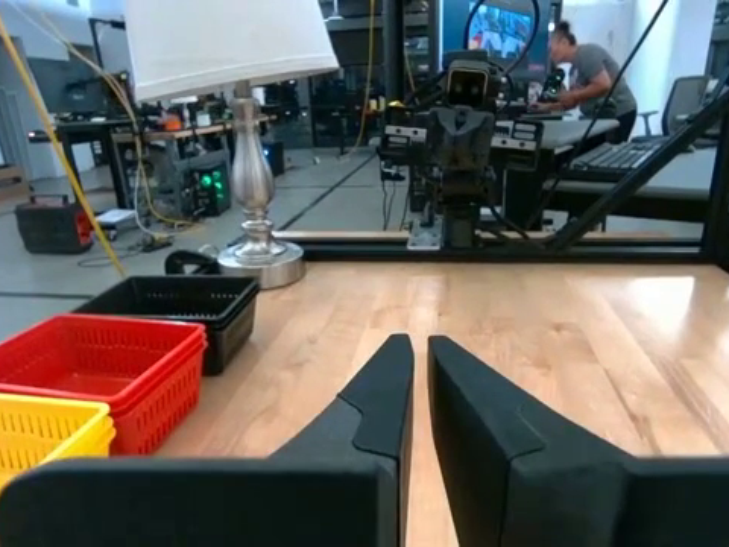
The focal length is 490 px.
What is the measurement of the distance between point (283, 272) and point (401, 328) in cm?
21.3

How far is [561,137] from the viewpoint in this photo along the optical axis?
1.019 metres

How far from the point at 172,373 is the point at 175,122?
3.953 metres

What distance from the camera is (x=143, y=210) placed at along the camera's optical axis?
394.9cm

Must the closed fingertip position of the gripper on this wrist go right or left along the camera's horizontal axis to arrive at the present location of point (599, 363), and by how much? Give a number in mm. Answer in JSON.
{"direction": "right", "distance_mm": 206}

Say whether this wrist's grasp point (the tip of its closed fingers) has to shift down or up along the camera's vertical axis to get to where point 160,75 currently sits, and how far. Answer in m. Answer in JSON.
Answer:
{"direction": "up", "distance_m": 0.233}

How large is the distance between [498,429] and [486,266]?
0.671 m

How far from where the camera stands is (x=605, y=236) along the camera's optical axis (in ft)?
2.534

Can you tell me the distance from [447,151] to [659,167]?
0.343m

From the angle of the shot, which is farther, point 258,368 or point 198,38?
point 198,38

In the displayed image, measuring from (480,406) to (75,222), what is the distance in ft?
13.224

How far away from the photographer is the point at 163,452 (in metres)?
0.365

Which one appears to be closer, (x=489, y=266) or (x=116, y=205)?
(x=489, y=266)

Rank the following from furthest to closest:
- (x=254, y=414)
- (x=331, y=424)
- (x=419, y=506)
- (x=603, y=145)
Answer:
(x=603, y=145)
(x=254, y=414)
(x=419, y=506)
(x=331, y=424)

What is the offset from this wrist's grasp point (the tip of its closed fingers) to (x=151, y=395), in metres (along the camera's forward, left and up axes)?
(0.233, 0.160, -0.065)

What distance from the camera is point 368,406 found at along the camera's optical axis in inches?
2.85

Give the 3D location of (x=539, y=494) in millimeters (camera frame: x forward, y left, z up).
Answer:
(50, -18, -23)

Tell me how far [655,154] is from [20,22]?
16.067ft

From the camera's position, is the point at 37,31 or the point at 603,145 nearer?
the point at 603,145

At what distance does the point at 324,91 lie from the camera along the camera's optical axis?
16.809 ft

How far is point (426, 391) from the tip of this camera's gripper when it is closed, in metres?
0.330

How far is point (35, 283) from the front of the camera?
306.7cm

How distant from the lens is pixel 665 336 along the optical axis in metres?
0.494

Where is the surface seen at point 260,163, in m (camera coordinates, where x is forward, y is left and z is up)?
(0.664, 0.139, 0.148)

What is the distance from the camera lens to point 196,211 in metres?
4.067

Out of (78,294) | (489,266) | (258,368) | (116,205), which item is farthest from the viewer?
(116,205)

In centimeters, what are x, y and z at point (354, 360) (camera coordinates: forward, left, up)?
(48.0, 0.9, -8.5)
